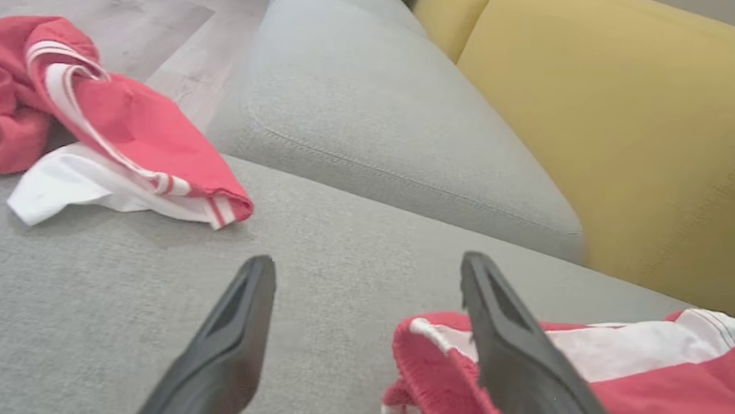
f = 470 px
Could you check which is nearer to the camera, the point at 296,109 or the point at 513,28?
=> The point at 296,109
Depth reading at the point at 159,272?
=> 9.7 inches
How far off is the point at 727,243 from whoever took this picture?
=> 24.8 inches
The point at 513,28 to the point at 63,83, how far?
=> 48.4 inches
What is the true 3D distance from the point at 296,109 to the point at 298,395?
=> 17.8 inches
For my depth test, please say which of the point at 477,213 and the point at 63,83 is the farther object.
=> The point at 477,213
